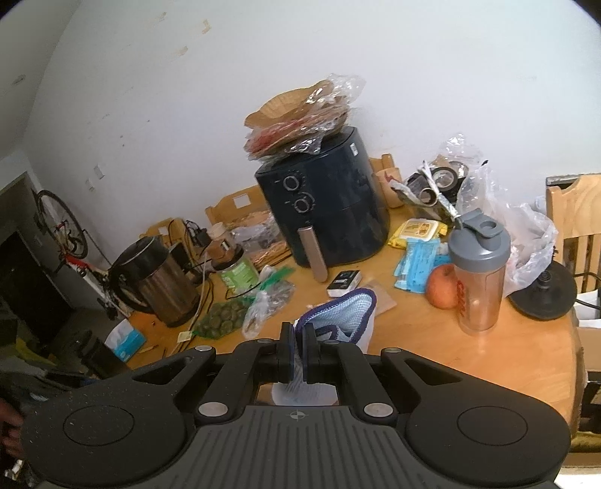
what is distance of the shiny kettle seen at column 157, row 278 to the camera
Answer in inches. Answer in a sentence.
Along the camera's viewing axis, the shiny kettle seen at column 157, row 278 is 27.2 in out.
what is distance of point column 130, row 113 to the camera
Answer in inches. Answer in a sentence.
Along the camera's viewing axis, point column 130, row 113 is 39.5 in out.
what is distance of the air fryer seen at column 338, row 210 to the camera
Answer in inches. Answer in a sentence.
Along the camera's viewing axis, the air fryer seen at column 338, row 210 is 22.3 in out.
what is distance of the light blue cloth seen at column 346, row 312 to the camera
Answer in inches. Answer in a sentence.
Along the camera's viewing axis, the light blue cloth seen at column 346, row 312 is 6.0 in out.
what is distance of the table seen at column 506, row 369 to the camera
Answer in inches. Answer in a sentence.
Along the camera's viewing axis, the table seen at column 506, row 369 is 11.6 in out.
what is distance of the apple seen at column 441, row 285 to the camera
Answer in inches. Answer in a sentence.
Along the camera's viewing axis, the apple seen at column 441, row 285 is 16.3 in out.
